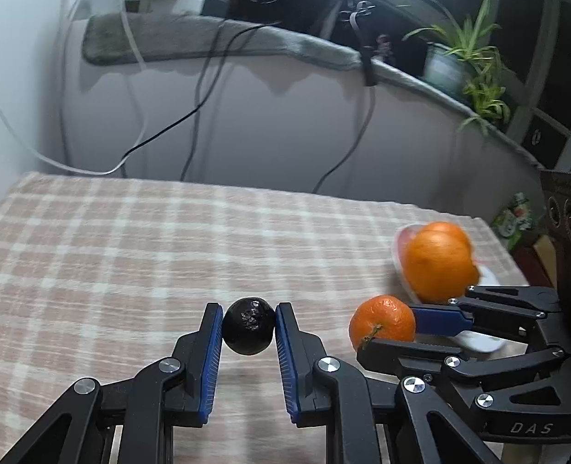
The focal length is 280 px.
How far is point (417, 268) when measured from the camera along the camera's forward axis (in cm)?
21.6

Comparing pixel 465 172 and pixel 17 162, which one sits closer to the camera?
pixel 17 162

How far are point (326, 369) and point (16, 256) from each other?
26.1 centimetres

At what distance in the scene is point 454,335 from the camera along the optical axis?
0.462 feet

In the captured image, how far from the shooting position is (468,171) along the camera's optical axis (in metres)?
0.619

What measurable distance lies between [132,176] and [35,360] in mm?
399

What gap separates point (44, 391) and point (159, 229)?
0.175 meters

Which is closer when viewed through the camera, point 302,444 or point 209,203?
point 302,444

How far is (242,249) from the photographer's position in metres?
0.256

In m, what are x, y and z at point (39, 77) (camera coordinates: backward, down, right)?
(-0.232, -0.222, -0.328)

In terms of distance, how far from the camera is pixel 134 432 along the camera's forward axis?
1.81 inches

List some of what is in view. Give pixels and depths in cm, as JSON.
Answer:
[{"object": "checked cloth", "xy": [93, 255], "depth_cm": 19.7}]

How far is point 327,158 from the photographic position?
1.707 ft

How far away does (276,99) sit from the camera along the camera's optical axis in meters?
0.424

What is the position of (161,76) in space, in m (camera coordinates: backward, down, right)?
(-0.352, -0.239, -0.181)

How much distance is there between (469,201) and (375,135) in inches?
16.70

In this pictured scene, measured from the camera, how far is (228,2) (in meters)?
0.346

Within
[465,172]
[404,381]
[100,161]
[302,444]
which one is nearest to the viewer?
[404,381]
